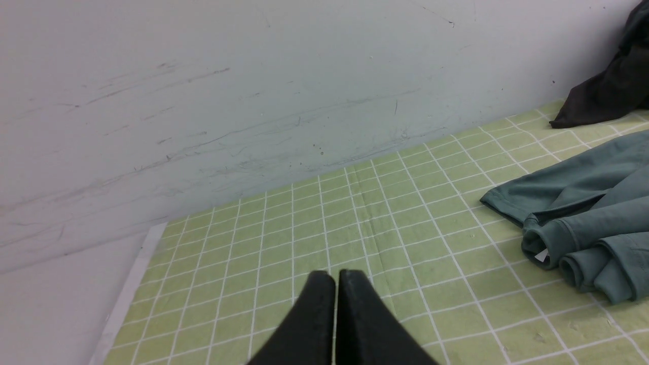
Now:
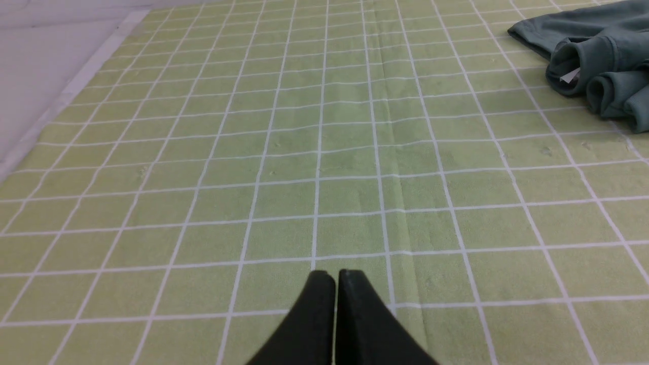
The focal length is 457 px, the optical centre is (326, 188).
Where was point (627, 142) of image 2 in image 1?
[608, 316]
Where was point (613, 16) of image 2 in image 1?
[567, 174]
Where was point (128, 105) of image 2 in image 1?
[164, 340]
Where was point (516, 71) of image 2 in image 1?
[496, 246]
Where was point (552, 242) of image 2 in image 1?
out of view
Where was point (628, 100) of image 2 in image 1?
[596, 280]
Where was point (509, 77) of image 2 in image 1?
[492, 253]
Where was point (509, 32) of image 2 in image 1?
[481, 202]
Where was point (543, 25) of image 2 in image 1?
[510, 192]
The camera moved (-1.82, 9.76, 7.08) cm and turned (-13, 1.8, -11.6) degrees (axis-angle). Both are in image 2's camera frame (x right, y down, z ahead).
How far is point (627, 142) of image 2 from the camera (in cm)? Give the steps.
Same point in image 1: (608, 316)
Lens distortion: small
Without the rotation = (608, 316) rotated by (13, -1.8, 11.6) degrees = (557, 257)
Shift in y = 257 - 142 = 115 px
Pixels from centre = 257 - 188 = 69 px
Depth = (focal length * move down - pixels from centre * move ahead) / shift = (457 * 9.76 - 69 * 7.08) / 115 = (4460.32 - 488.52) / 115 = 3971.8 / 115 = 34.5 cm
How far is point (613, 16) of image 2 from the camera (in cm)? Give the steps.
Same point in image 1: (567, 174)
Lens distortion: small
Without the rotation = (567, 174) rotated by (13, -1.8, 11.6) degrees = (562, 118)
Shift in y = 118 - 16 = 102 px
Pixels from centre = 118 - 188 = -70 px
Depth = (focal length * move down - pixels from centre * move ahead) / shift = (457 * 9.76 - (-70) * 7.08) / 102 = (4460.32 - (-495.6)) / 102 = 4955.92 / 102 = 48.6 cm
